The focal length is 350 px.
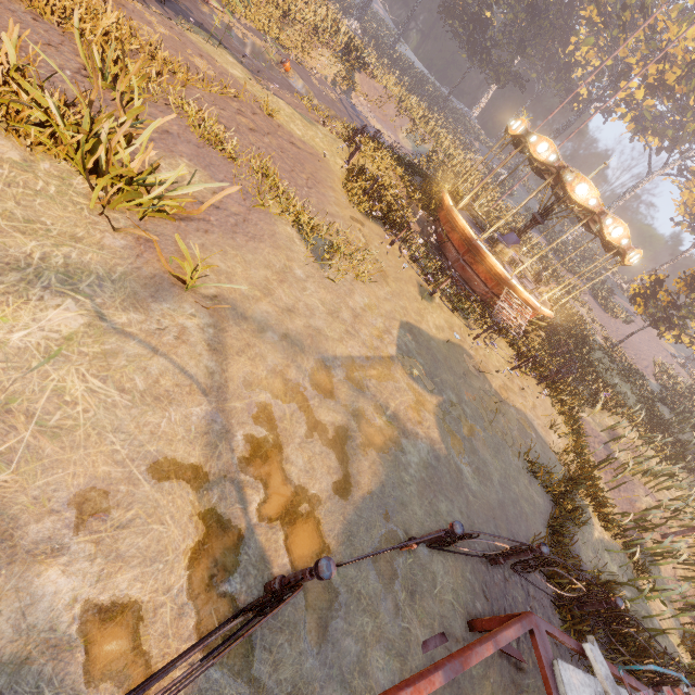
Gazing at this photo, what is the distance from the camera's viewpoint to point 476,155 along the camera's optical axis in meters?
48.8

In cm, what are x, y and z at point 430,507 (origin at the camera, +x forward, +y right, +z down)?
(540, 129, 249)

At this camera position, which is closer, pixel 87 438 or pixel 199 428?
pixel 87 438

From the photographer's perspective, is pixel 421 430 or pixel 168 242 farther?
pixel 421 430

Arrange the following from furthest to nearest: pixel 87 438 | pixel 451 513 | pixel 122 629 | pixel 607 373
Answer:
pixel 607 373, pixel 451 513, pixel 87 438, pixel 122 629

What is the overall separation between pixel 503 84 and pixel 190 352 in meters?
57.8

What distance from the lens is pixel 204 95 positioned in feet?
27.2

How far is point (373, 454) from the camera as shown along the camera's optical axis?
5234 mm

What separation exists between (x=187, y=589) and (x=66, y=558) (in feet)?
3.07

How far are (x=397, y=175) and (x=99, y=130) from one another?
12824mm

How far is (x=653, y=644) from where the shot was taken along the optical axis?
723 cm

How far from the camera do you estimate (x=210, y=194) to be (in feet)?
20.0

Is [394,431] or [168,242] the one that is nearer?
[168,242]

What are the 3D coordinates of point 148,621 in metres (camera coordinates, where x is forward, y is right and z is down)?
(2.65, -1.52, 2.09)

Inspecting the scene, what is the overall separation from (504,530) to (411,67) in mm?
69429

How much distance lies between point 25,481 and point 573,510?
10256 mm

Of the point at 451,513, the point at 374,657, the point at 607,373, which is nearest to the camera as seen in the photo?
the point at 374,657

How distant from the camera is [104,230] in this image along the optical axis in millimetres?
4227

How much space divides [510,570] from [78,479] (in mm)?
6267

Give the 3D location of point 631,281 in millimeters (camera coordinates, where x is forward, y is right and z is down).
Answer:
(46469, 37974, -8785)

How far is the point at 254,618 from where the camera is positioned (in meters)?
2.45

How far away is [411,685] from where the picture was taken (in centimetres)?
272

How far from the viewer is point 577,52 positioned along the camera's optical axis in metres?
53.6
